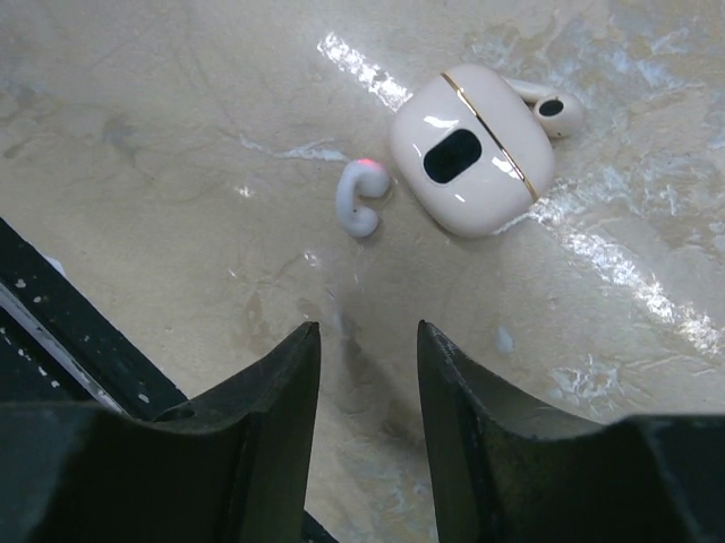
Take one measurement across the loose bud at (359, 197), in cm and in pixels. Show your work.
True size ≈ 2.7 cm
Opposite edges: (349, 234), (371, 160)
Size in the image = √((371 − 349)² + (234 − 160)²) = 77 px
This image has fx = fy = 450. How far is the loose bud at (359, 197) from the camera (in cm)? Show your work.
Distance = focal length × true size ÷ size in the image = 450 × 2.7 ÷ 77 = 15.8 cm
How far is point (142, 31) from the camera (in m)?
0.190
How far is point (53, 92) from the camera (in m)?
0.201
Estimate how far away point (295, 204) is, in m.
0.178
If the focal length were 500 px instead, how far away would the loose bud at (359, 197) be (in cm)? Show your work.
Distance = focal length × true size ÷ size in the image = 500 × 2.7 ÷ 77 = 17.5 cm
